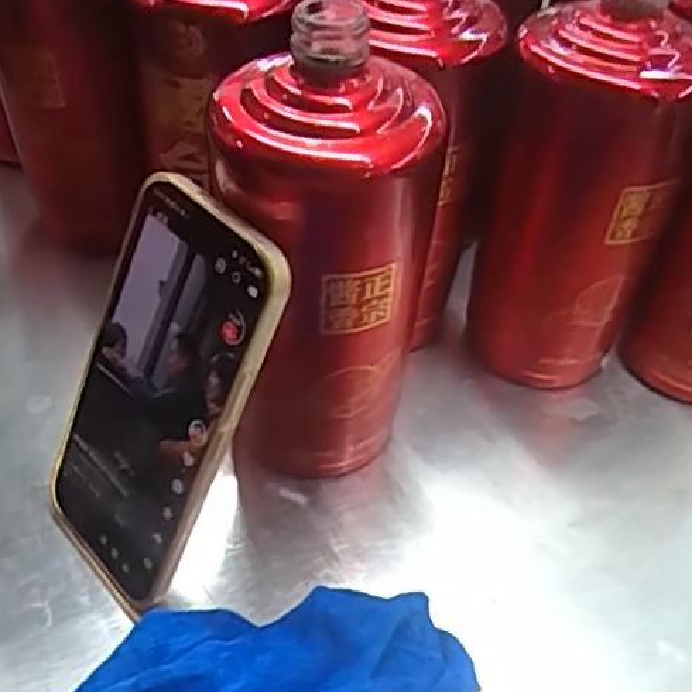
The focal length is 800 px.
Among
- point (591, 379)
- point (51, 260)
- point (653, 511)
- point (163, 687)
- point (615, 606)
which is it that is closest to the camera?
point (163, 687)

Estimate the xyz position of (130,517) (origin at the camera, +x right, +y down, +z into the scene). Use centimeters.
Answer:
(-8.6, 6.9, 32.1)

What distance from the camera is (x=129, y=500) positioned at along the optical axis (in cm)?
32.0

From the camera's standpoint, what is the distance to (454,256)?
1.325 ft

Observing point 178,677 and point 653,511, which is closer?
point 178,677

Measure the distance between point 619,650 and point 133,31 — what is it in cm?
34.1

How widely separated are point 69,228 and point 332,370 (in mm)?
226

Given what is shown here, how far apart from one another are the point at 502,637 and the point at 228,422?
0.144 m

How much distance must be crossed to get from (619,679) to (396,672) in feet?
0.308

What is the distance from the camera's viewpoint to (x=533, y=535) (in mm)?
356

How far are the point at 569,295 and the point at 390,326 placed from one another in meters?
0.102

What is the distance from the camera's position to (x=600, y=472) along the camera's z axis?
38.3cm

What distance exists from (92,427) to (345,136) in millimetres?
162

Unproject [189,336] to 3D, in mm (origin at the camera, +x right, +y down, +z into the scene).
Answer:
(-56, -3, 288)

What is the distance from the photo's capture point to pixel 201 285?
11.14 inches

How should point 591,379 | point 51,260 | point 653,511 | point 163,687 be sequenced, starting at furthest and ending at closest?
1. point 51,260
2. point 591,379
3. point 653,511
4. point 163,687

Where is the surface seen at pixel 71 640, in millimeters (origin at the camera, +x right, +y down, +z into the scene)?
(-108, 116, 315)

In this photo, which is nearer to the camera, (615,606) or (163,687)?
(163,687)

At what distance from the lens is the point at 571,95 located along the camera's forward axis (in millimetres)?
326

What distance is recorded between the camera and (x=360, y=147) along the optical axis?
0.263 m

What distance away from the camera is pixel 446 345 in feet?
1.472

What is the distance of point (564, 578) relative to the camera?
0.342m

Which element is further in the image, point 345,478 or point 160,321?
point 345,478
